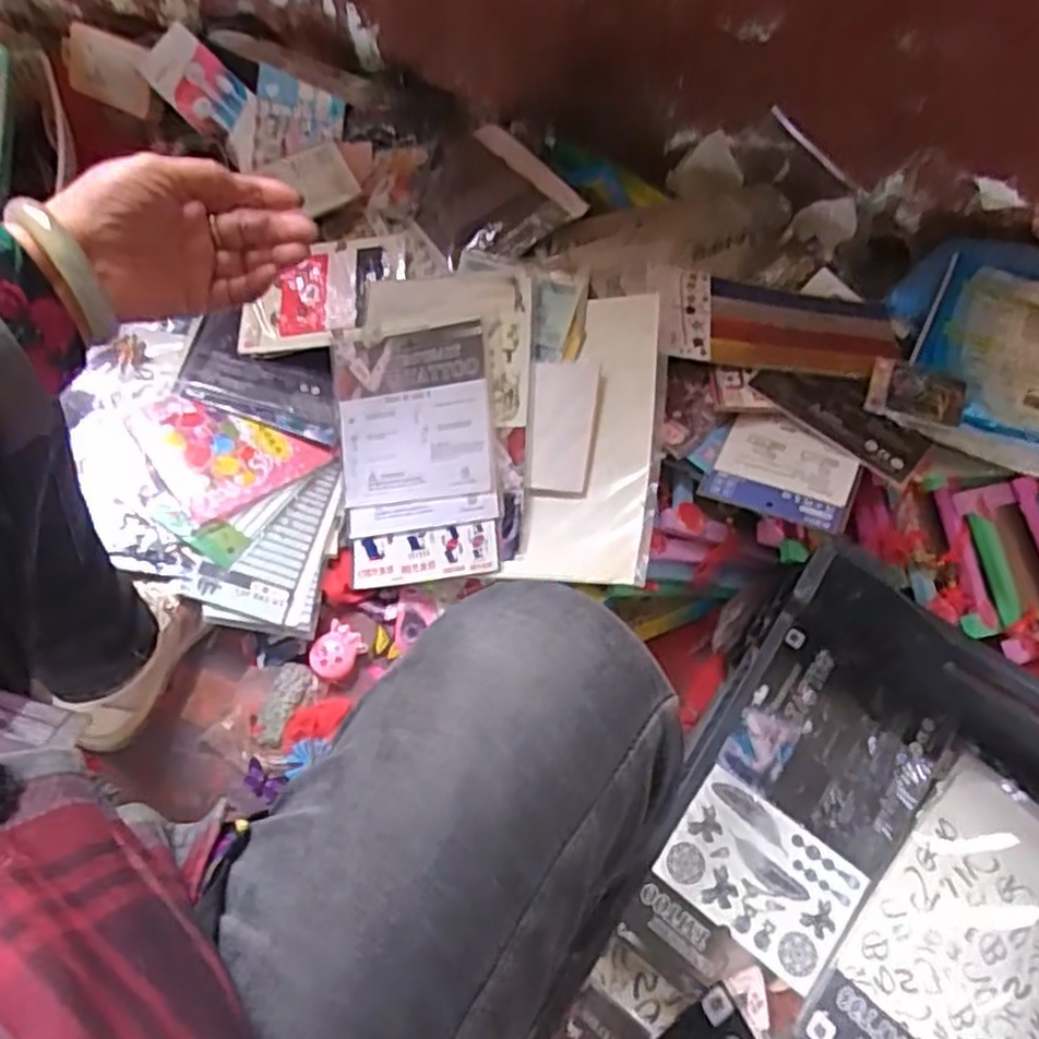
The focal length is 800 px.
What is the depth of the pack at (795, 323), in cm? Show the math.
Edges: (661, 311), (899, 350)
True span ≈ 23.2 cm
Span in the image = √((899 − 661)² + (350 − 311)²) = 241 px
Distance = focal length × true span ÷ span in the image = 800 × 23.2 ÷ 241 = 77.0 cm
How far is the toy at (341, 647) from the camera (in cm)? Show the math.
Edges: (355, 629), (318, 678)
True span ≈ 5.8 cm
Span in the image = √((355 − 318)² + (678 − 629)²) = 61 px
Distance = focal length × true span ÷ span in the image = 800 × 5.8 ÷ 61 = 76.1 cm
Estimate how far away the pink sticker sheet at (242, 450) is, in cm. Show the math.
Edges: (194, 522), (331, 450)
True span ≈ 15.3 cm
Span in the image = √((331 − 194)² + (522 − 450)²) = 155 px
Distance = focal length × true span ÷ span in the image = 800 × 15.3 ÷ 155 = 79.0 cm
